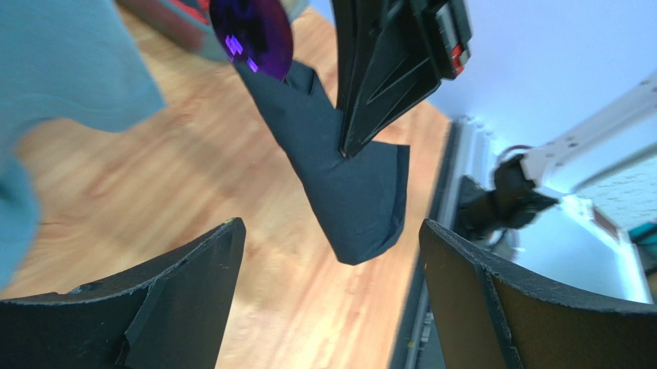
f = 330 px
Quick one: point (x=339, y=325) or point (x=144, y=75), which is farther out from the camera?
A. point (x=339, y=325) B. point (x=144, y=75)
A.

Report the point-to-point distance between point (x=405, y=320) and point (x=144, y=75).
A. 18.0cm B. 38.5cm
B.

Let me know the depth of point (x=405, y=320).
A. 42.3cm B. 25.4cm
A.

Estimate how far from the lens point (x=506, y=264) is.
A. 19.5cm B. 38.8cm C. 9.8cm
C.

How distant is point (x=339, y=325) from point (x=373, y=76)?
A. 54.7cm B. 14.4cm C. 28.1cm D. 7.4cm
C.

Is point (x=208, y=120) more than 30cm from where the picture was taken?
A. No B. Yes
B.

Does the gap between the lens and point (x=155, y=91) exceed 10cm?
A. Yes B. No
A.

